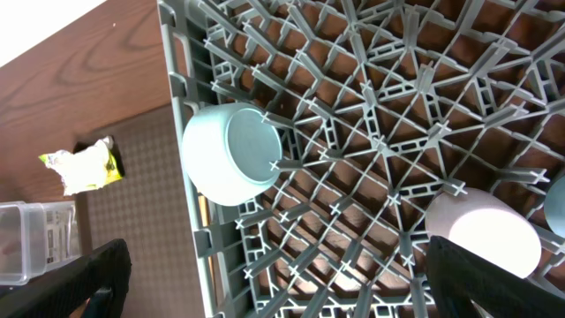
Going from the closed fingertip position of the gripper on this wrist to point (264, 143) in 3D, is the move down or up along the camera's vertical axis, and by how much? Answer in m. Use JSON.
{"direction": "up", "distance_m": 0.050}

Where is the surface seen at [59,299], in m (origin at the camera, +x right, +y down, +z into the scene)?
(-0.048, 0.031, 0.062)

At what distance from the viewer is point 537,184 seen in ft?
0.922

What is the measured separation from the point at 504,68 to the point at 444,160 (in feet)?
0.358

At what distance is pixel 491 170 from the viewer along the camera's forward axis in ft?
0.964

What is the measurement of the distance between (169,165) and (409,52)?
0.377 meters

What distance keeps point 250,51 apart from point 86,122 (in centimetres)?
36.8

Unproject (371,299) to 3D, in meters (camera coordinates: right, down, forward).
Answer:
(0.100, 0.155, 0.311)

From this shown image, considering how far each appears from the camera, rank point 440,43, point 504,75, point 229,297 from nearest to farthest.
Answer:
point 504,75
point 440,43
point 229,297

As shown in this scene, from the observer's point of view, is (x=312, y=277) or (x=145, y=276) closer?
(x=312, y=277)

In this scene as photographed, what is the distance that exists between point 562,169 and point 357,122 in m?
0.199

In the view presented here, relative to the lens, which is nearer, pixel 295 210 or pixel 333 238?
pixel 295 210

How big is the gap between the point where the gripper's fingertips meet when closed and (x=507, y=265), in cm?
20.9

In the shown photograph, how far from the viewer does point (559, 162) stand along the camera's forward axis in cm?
27.5

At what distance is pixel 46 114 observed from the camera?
23.42 inches

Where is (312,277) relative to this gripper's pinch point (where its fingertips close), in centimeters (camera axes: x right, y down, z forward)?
(4.3, 12.0, 27.3)

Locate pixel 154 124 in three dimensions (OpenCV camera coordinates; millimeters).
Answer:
(-208, -56, 477)

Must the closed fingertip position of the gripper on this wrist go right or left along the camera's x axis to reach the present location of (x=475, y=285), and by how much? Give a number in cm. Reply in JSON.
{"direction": "right", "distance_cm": 4.9}

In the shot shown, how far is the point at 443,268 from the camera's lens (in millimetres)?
82

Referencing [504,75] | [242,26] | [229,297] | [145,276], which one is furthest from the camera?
[145,276]

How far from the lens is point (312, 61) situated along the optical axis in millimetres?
310

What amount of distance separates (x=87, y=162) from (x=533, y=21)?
0.647 metres

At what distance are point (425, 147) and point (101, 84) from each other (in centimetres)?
55.6

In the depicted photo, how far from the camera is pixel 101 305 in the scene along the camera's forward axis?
0.263 feet

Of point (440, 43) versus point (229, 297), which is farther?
point (229, 297)

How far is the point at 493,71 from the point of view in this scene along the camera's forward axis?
29.4 cm

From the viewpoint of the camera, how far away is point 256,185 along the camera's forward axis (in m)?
0.295
